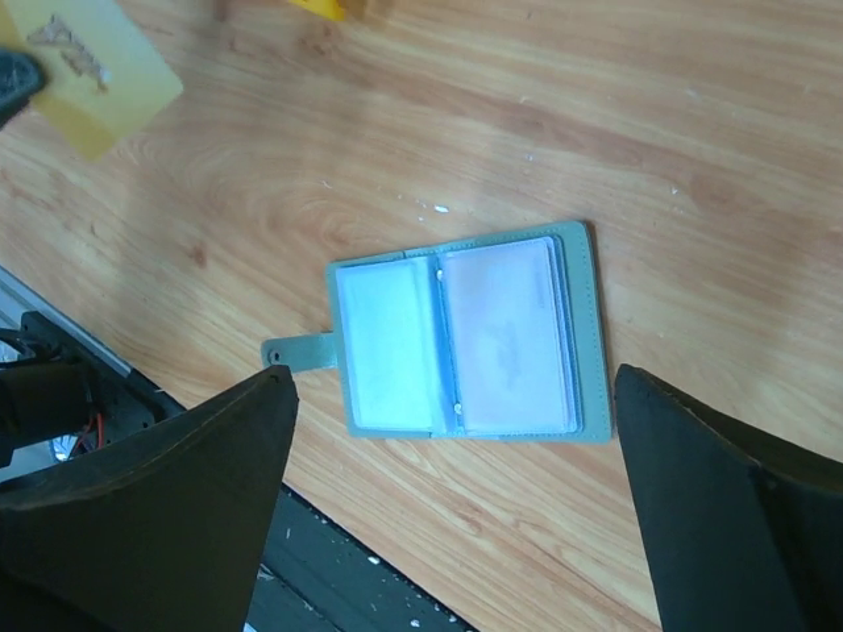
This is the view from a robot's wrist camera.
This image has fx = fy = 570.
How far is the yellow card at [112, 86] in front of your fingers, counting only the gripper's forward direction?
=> Approx. 14.0 cm.
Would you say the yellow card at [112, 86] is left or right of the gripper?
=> Left.
